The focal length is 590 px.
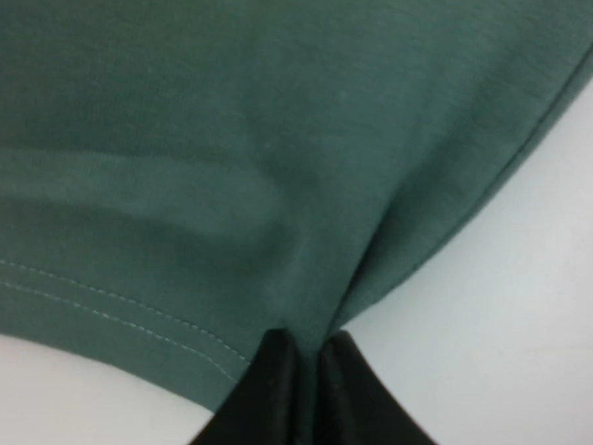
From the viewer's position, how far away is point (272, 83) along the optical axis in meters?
0.115

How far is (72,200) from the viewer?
0.128 meters

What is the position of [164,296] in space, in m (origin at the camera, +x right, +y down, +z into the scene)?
(-0.030, 0.017, 0.136)

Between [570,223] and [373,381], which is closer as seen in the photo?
[373,381]

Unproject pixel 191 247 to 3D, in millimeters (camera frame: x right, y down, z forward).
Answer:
(-23, 6, 129)

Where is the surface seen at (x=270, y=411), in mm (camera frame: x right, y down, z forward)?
(-4, 27, 84)

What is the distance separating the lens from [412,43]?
0.109 meters

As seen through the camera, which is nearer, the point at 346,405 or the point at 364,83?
the point at 346,405

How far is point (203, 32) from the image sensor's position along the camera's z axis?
114 mm

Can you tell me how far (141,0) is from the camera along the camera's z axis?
0.112 meters

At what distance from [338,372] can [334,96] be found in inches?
2.02

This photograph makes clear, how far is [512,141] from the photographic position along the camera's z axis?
0.111m

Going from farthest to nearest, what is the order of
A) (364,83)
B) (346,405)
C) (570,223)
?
(570,223) > (364,83) > (346,405)

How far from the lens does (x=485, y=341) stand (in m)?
0.150

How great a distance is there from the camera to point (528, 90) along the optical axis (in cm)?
10.8

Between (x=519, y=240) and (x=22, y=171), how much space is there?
0.364ft

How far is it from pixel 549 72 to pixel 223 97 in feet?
0.198

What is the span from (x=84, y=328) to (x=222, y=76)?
6.8 centimetres

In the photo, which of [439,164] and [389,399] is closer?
[389,399]

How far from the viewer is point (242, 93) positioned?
117mm

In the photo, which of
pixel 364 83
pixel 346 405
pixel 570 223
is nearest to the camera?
pixel 346 405

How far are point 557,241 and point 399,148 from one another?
0.048 m

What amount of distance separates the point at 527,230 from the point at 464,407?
0.176 feet
